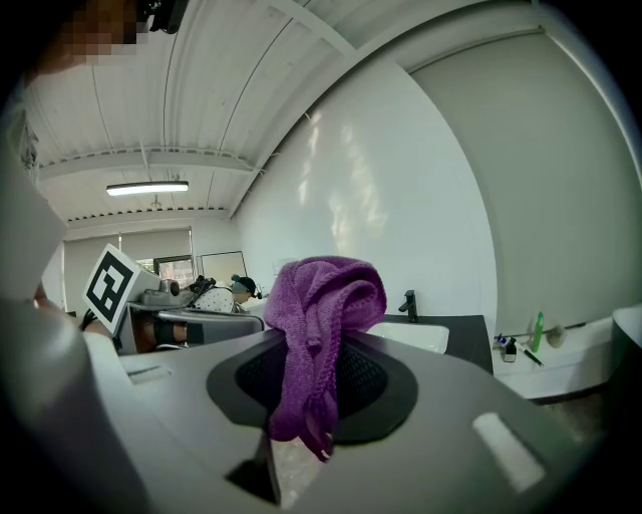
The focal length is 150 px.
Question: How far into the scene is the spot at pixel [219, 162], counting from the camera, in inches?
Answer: 67.5 in.

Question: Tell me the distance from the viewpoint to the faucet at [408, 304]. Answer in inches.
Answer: 31.8 in.

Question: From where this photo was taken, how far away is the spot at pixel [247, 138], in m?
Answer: 1.596 m.

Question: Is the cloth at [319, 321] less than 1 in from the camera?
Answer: No.

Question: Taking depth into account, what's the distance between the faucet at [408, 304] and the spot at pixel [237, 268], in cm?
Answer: 349.7 cm.

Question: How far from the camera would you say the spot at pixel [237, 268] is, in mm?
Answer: 3269 mm.

